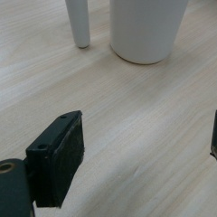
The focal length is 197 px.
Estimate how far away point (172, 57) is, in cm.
22.3
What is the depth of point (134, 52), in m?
0.197
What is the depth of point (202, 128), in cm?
17.0
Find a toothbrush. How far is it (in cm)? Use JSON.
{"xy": [78, 22], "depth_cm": 18.7}
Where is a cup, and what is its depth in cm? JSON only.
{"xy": [146, 27], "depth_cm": 17.4}
